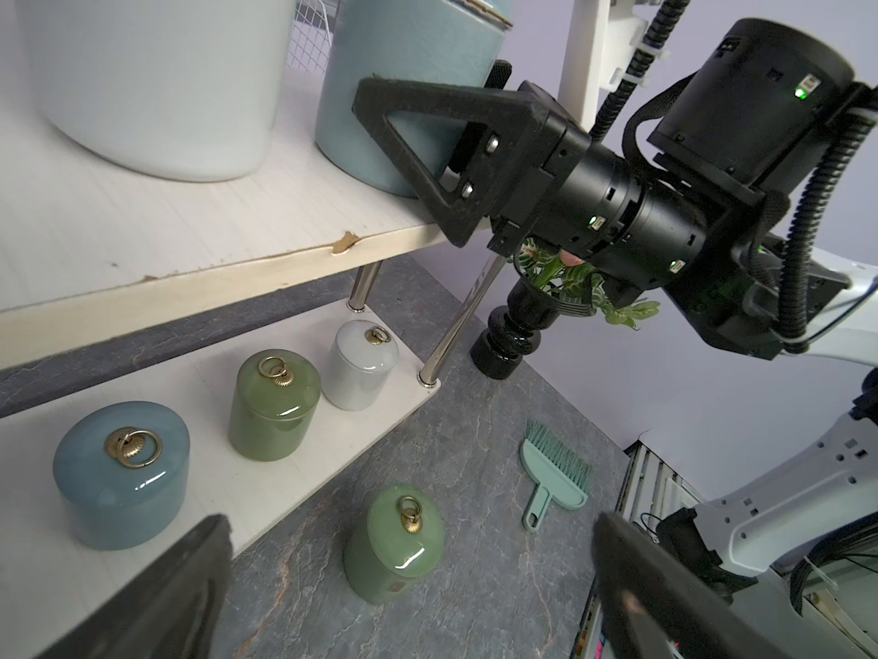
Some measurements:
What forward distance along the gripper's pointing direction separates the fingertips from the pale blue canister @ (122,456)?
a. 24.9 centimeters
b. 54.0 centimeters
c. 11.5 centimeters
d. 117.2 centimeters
c
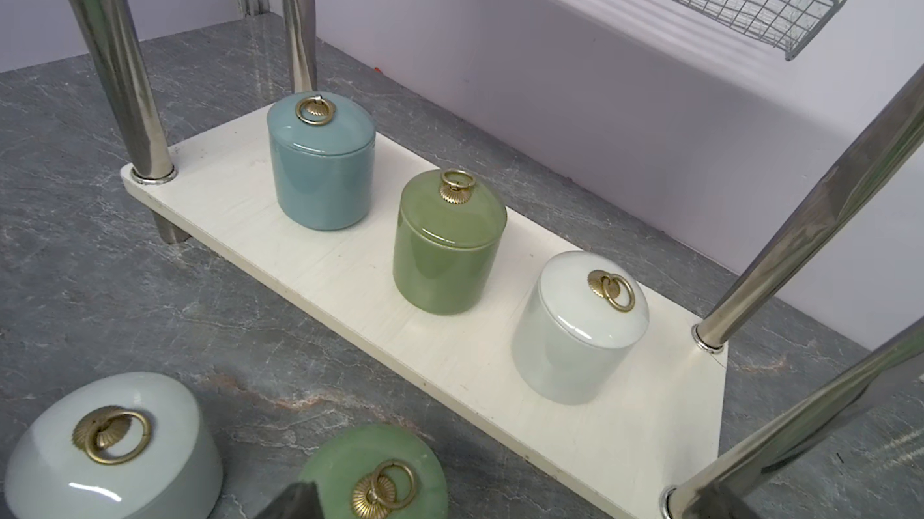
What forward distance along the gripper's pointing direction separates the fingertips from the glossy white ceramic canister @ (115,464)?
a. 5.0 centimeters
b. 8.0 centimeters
b
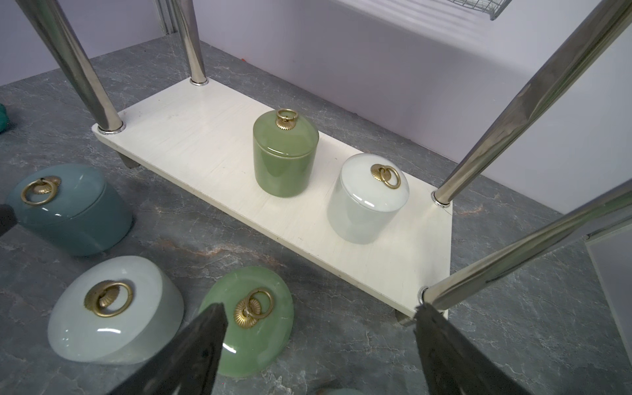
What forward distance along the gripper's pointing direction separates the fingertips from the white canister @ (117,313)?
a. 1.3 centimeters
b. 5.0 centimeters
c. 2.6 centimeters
b
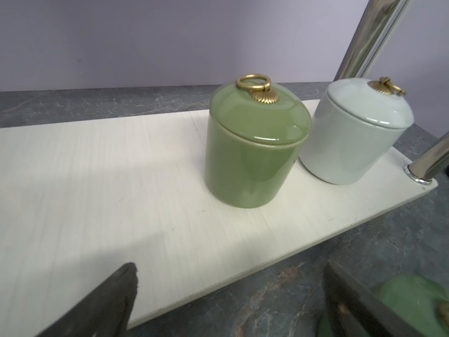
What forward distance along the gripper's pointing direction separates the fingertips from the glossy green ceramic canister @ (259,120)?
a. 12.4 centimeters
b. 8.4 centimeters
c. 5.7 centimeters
c
